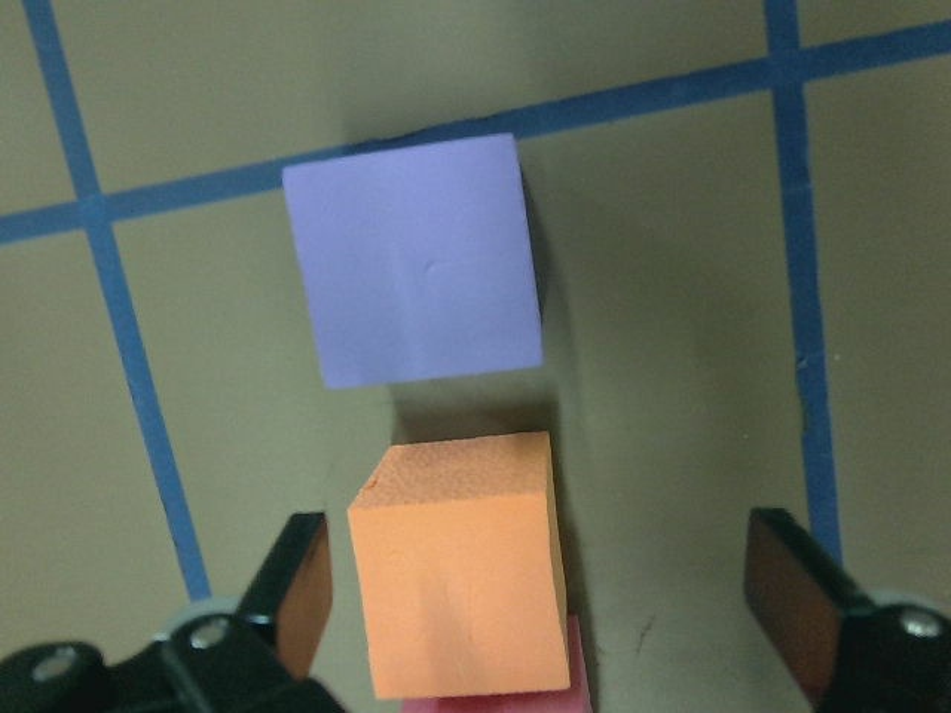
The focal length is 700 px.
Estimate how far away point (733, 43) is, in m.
0.218
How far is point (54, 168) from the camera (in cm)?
24.5
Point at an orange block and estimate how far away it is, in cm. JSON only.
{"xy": [453, 523], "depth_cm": 19.9}
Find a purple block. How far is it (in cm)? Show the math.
Pixel: (410, 236)
Opposite edges: (398, 151), (428, 378)
Size in the image = √((428 − 398)² + (378 − 151)²) = 229 px
True size ≈ 5.9 cm
Distance = focal length × true size ÷ size in the image = 700 × 5.9 ÷ 229 = 18.0 cm
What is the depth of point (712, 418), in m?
0.243
